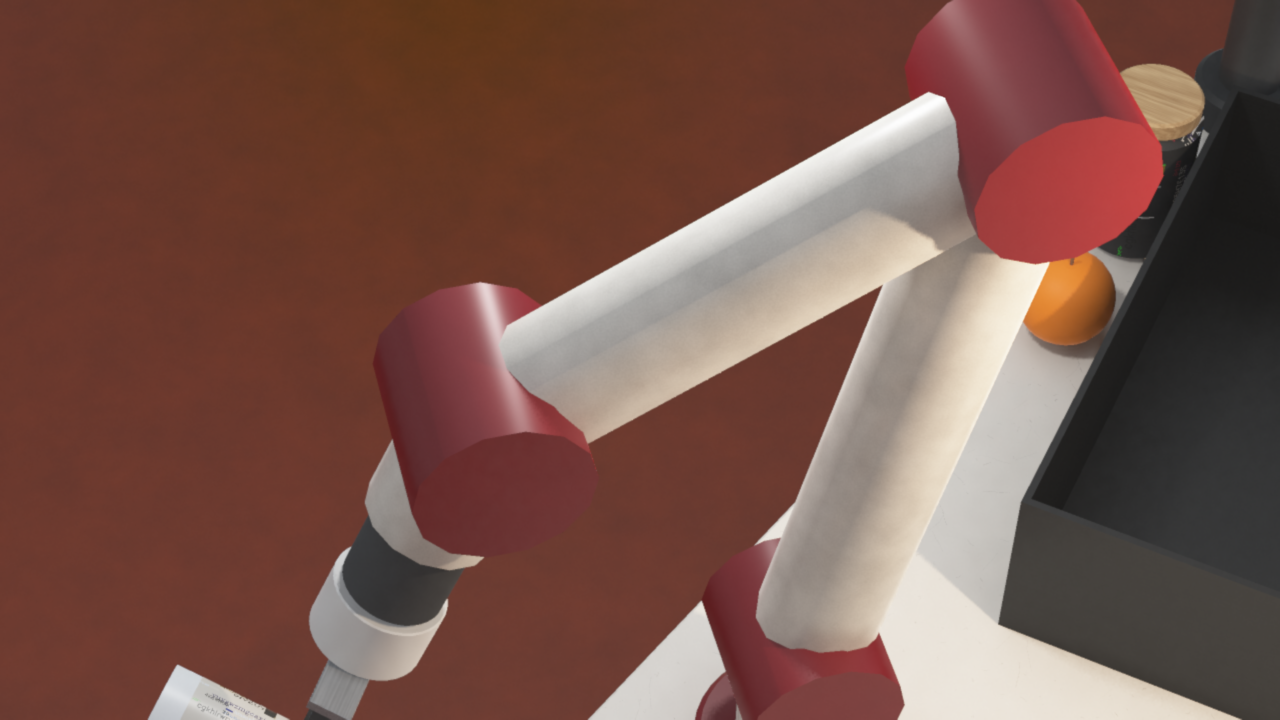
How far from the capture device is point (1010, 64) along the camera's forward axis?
114.8cm

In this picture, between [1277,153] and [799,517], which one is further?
[1277,153]

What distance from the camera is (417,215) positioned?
2.793m

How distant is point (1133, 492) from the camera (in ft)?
5.476

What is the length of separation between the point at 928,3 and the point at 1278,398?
1.382m

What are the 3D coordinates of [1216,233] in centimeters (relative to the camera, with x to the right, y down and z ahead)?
(40.1, -8.8, 182.5)

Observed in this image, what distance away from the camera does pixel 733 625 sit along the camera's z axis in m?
1.434

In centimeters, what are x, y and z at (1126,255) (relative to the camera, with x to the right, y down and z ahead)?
(33.5, -7.2, 180.2)

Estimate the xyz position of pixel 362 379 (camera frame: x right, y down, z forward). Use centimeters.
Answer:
(-27.9, 2.0, 263.7)

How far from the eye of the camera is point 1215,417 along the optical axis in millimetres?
1712

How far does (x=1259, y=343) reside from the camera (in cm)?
175.6

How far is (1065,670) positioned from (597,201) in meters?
1.316

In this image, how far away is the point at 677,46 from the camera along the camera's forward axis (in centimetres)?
297.8

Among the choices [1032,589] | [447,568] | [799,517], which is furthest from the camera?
[1032,589]

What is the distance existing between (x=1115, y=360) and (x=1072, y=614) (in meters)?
0.178

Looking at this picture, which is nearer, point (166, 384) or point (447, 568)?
point (447, 568)

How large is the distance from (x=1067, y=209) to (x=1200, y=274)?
0.667 m

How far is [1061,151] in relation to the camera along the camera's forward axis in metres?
1.131

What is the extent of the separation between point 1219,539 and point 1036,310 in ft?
0.639

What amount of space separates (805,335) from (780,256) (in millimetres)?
1511

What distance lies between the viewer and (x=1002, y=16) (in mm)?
1165

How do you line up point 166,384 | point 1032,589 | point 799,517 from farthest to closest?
point 166,384, point 1032,589, point 799,517

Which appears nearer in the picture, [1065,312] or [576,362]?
[576,362]
